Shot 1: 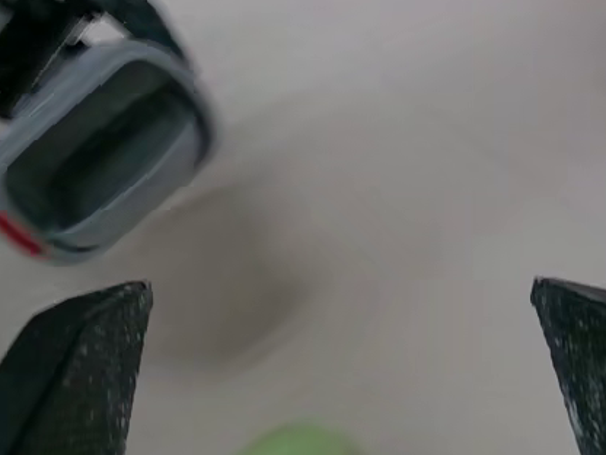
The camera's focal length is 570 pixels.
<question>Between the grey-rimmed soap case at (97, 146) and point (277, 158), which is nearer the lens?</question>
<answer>the grey-rimmed soap case at (97, 146)</answer>
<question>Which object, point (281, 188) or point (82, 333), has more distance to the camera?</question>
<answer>point (281, 188)</answer>
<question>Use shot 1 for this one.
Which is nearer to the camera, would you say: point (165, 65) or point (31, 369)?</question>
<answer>point (31, 369)</answer>
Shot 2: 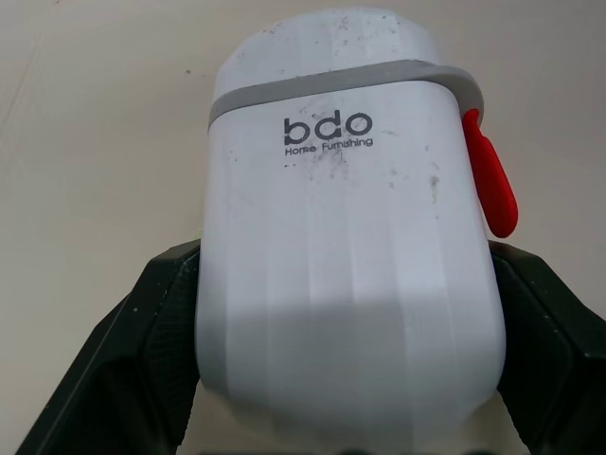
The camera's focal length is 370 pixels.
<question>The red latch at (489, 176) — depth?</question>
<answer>8.4 cm</answer>
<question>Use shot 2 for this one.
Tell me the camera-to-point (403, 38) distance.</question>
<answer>8.7 cm</answer>
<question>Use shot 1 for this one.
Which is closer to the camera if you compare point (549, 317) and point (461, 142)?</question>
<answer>point (549, 317)</answer>
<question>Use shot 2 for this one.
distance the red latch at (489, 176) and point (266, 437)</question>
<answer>7.3 cm</answer>
